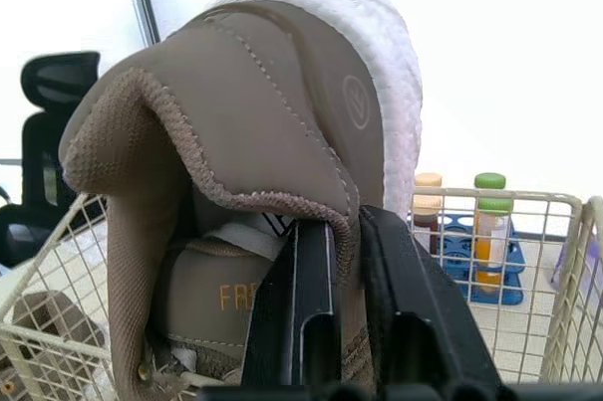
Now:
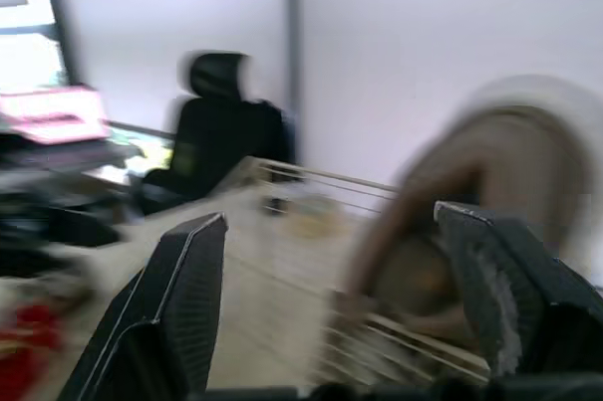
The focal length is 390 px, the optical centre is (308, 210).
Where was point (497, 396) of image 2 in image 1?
on the gripper
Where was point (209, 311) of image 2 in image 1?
on the gripper
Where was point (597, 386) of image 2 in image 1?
on the gripper
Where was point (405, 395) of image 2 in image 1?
on the gripper
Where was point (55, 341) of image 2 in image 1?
out of view
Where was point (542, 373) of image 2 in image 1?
on the gripper
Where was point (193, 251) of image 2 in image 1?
on the gripper
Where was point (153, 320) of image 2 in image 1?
on the gripper
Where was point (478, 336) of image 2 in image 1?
on the gripper
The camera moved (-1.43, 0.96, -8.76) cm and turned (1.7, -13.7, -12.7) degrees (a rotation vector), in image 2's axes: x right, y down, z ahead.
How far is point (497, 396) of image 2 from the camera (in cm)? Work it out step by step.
In image 1: it moves with the camera, so can't triangulate
Depth: about 5.4 cm
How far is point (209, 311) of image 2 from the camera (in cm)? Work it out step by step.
In image 1: it moves with the camera, so can't triangulate
Depth: about 8.3 cm
